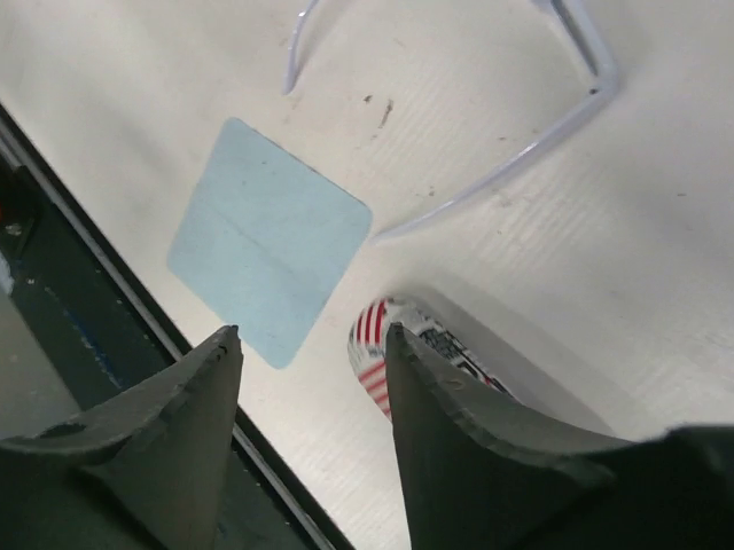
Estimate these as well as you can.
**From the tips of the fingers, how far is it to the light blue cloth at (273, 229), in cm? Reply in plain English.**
Looks like 20.1 cm.

